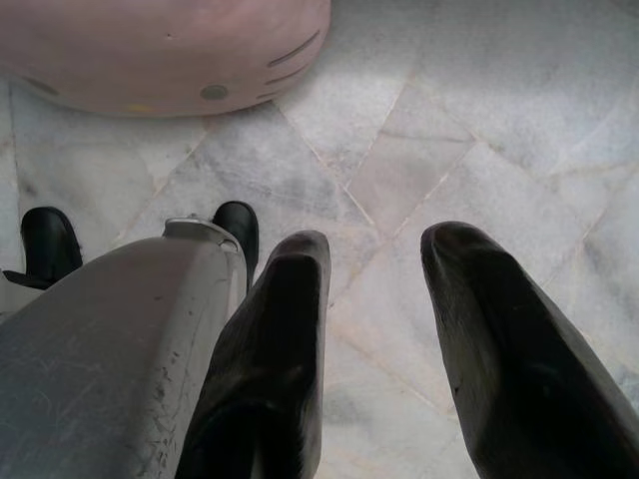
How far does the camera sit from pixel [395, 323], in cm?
Approx. 65.9 cm
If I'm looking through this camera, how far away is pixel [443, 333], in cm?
Approx. 8.9 cm
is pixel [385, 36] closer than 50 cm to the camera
No
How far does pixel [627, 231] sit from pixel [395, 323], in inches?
Approx. 17.0 in
